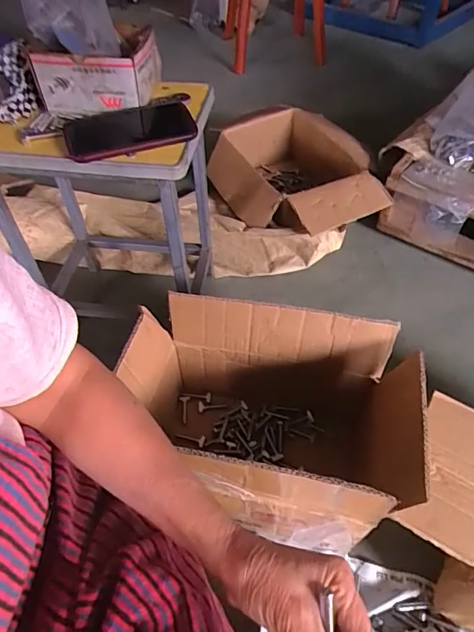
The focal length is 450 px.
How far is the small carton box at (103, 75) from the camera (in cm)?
62.1
